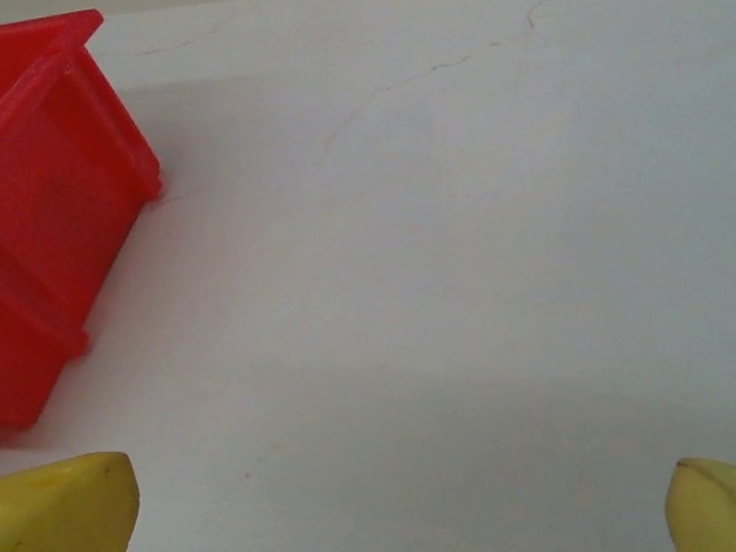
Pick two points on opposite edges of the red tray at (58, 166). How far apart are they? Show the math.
Physical size: about 14.7 cm
Opposite edges: (59, 15), (59, 371)
Apparent size = 371 - 15 = 356 px
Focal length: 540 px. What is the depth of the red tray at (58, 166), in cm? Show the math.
Distance = focal length * physical size / apparent size = 540 * 14.7 / 356 = 22.3 cm
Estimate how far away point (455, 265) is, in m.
0.210
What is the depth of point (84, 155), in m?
0.218
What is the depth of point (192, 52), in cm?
36.0
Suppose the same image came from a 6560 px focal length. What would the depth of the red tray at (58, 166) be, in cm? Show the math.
Distance = focal length * physical size / apparent size = 6560 * 14.7 / 356 = 270.9 cm
